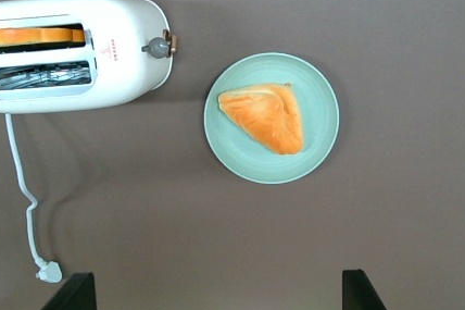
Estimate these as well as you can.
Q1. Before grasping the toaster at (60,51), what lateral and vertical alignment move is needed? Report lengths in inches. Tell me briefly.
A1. I'd say 8.1 inches to the left and 3.7 inches up.

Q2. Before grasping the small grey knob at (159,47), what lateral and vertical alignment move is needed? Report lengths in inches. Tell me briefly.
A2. I'd say 3.8 inches to the left and 3.9 inches up.

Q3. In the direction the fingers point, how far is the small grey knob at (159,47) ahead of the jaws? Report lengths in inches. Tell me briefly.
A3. Close to 13.4 inches.

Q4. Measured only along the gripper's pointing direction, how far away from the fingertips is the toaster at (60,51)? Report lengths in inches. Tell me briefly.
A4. It's 13.0 inches.

